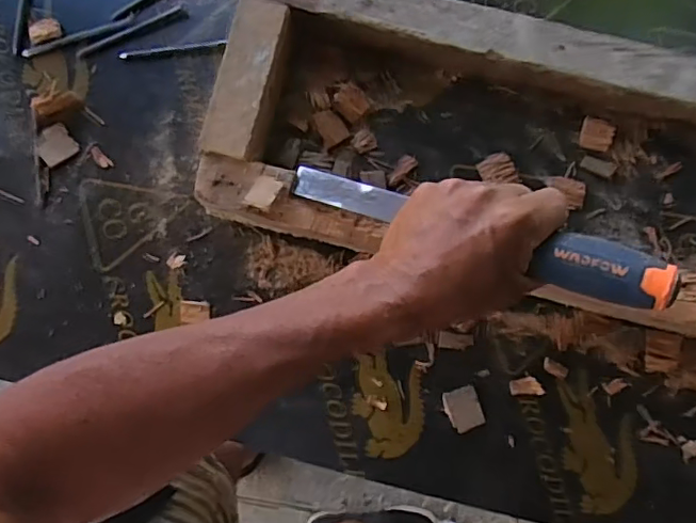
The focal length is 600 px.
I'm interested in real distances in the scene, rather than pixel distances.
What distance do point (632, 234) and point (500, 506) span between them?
23.8cm

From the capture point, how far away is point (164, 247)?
49.1cm

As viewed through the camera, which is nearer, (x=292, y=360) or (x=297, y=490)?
(x=292, y=360)

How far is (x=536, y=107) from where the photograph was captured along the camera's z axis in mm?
490

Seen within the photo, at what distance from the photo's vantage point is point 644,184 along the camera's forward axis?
1.562 feet

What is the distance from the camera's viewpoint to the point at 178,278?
489 mm

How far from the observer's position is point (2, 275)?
48.9 centimetres

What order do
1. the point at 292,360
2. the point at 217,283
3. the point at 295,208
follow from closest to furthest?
1. the point at 292,360
2. the point at 295,208
3. the point at 217,283

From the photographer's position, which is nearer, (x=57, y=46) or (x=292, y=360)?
(x=292, y=360)

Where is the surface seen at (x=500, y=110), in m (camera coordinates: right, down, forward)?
(0.126, -0.125, 0.493)

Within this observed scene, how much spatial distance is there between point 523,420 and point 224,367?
0.864 ft

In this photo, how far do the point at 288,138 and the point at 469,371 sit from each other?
238 mm

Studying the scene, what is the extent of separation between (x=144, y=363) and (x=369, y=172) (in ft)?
0.819

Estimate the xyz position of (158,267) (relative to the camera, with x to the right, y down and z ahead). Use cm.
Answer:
(-15.6, 0.5, 49.1)

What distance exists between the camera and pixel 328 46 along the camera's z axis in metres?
0.480

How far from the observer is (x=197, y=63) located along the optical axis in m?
0.510

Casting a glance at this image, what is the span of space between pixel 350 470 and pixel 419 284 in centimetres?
19.6

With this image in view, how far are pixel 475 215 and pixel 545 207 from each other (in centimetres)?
4.1

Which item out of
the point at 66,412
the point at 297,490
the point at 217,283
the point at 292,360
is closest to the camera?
the point at 66,412

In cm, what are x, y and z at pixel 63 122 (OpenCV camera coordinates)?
(-23.8, -11.6, 49.7)

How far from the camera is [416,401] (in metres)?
0.474

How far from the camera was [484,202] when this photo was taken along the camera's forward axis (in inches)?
13.59
